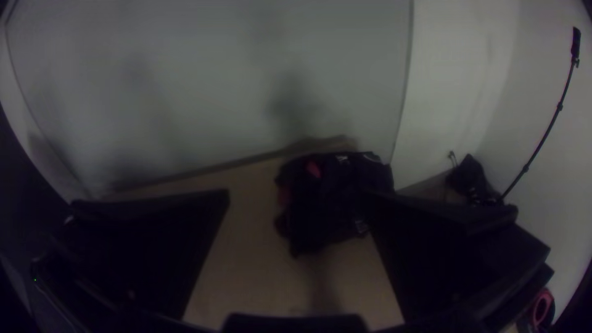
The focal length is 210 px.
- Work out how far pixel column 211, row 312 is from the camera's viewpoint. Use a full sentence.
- Looking through the camera, pixel column 211, row 312 is about 0.369 m away.
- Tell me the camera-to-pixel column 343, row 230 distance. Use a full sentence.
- From where the picture was taken, pixel column 343, row 230 is about 0.448 m away.
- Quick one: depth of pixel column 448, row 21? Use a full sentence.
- The estimated depth of pixel column 448, row 21 from the camera is 0.585 m.
